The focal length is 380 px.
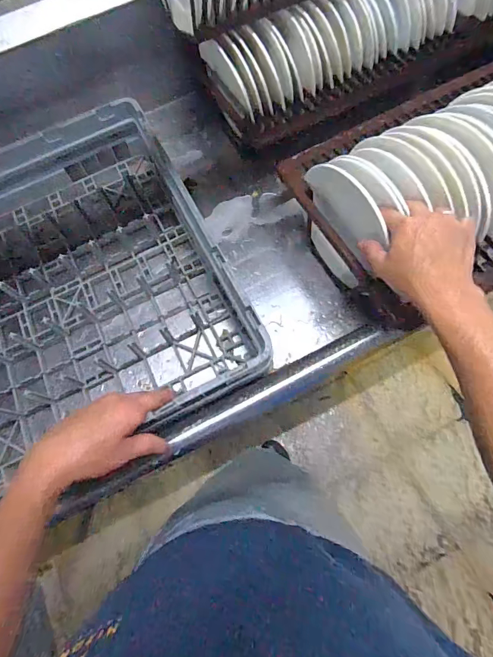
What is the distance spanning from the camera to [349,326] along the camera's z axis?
633 millimetres

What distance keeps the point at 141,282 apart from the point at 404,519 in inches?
50.03

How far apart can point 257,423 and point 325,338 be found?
0.921 metres

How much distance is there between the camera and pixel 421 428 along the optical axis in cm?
153.3

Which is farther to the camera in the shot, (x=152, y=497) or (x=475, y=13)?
(x=152, y=497)

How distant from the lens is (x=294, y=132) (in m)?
0.669

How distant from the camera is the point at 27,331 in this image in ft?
1.992

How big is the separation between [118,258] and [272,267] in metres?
0.273

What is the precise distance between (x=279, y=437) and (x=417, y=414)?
507 mm

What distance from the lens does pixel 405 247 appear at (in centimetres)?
43.2

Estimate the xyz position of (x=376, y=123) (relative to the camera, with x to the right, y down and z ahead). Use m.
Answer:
(0.207, -0.337, 0.599)

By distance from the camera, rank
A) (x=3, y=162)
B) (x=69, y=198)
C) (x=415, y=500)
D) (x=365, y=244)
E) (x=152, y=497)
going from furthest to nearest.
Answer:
(x=415, y=500) > (x=152, y=497) > (x=69, y=198) > (x=3, y=162) > (x=365, y=244)

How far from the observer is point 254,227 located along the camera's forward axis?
688 millimetres

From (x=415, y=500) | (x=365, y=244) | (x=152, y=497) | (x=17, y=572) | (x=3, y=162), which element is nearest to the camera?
(x=17, y=572)

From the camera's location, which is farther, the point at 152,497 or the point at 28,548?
the point at 152,497

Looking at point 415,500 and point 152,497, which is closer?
point 152,497

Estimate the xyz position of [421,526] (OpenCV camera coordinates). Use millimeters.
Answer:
(560, 622, 1458)

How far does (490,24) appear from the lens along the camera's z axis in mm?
687

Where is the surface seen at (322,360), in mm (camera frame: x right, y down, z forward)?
(100, 35, 560)

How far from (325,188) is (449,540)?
1350 mm

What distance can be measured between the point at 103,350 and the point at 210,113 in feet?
1.700

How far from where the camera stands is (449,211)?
46.6 cm

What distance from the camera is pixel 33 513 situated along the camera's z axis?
1.190 feet
